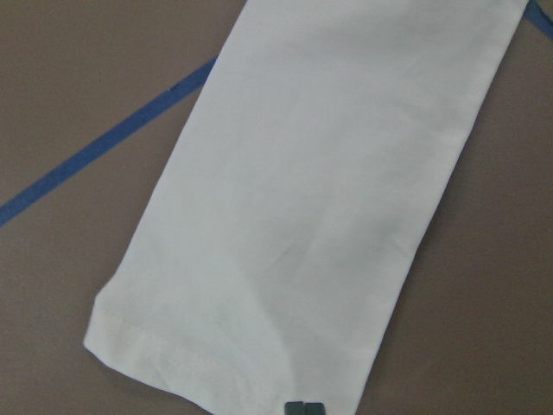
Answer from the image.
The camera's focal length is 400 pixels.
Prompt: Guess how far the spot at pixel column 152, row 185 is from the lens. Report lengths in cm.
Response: 21.7 cm

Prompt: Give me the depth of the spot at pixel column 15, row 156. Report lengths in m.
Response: 0.238 m

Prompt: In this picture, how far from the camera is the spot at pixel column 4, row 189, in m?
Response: 0.233 m

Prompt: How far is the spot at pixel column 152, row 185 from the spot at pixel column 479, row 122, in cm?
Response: 16.8 cm

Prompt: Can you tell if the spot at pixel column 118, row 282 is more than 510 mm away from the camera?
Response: No

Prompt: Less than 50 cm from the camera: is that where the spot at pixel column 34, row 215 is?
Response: Yes

